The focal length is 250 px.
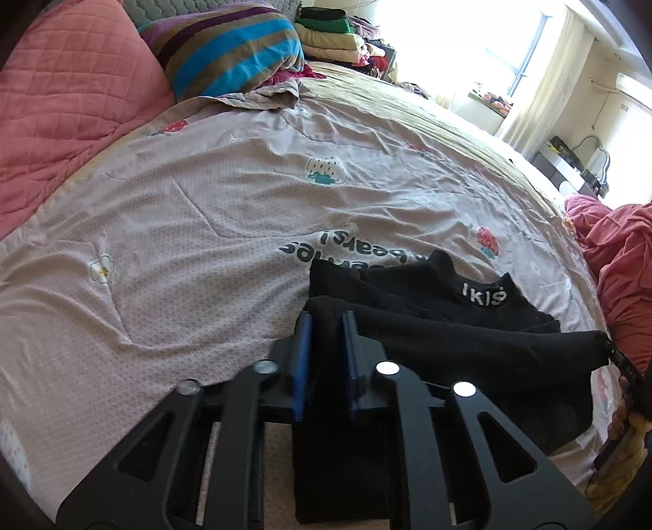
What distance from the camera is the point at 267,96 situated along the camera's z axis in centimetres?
45.5

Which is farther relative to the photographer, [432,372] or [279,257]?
[279,257]

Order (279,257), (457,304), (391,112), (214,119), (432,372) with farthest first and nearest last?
(391,112) → (214,119) → (457,304) → (279,257) → (432,372)

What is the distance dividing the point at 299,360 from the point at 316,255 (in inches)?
6.30

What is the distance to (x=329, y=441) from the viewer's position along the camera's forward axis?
122mm

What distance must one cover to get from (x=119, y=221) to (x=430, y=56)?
2.87 m

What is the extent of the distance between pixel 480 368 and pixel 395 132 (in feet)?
1.72

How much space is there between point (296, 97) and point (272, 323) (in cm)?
48.2

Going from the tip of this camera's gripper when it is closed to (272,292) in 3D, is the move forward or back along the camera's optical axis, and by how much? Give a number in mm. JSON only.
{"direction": "forward", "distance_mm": 72}

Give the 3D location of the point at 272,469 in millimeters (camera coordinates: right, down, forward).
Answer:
(-34, 132, 115)

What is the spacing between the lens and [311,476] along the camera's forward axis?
113mm

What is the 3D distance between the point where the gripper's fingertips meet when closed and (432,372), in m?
0.08

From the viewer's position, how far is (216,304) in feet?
0.59

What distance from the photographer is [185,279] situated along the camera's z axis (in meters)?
0.18

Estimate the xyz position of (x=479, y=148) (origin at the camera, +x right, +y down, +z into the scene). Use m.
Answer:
(0.642, -0.468, 0.832)

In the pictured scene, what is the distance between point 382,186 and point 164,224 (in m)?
0.29

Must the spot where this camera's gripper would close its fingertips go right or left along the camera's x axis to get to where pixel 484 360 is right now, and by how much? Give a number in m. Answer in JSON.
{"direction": "right", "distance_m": 0.116}

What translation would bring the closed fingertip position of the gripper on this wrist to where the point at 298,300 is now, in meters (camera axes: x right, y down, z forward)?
(-0.023, -0.002, 0.076)

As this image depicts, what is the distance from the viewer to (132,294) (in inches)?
6.29

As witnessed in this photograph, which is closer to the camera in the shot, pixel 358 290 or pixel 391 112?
pixel 358 290

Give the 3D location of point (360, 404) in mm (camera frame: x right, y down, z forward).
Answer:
(10, 41, 63)

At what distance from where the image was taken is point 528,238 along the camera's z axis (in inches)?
16.70

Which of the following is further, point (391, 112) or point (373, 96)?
point (373, 96)

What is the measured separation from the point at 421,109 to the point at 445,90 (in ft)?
5.51

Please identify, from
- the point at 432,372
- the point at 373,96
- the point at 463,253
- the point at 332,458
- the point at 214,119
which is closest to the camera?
the point at 332,458

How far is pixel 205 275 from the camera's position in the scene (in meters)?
0.19

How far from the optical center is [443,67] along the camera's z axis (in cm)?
180.0
